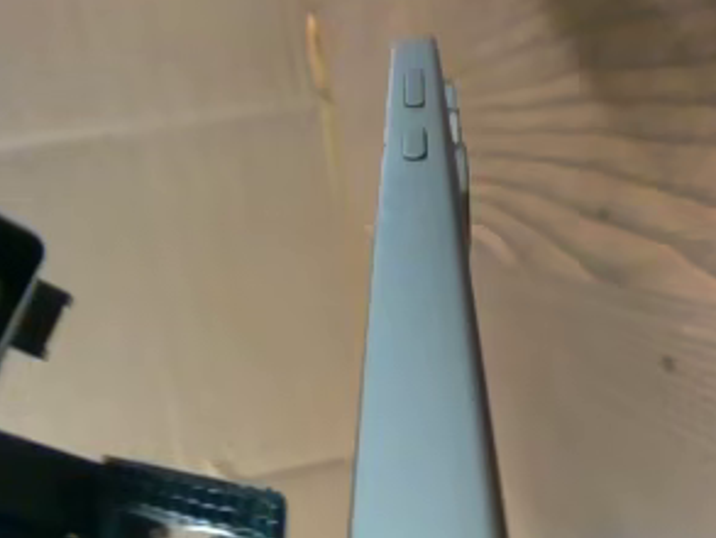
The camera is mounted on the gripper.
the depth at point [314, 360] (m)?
0.851 meters.
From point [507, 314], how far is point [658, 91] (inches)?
6.7 inches.
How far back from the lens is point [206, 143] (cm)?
80.6 centimeters.
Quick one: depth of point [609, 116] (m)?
0.238 meters.
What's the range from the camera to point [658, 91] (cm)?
20.9 centimeters.
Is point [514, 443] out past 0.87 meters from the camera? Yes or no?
No.
